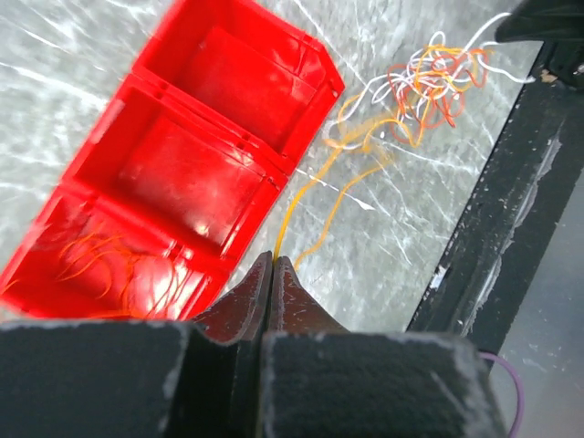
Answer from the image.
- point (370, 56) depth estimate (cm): 43
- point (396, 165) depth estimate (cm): 43
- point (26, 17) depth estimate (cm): 39
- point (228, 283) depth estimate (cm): 42
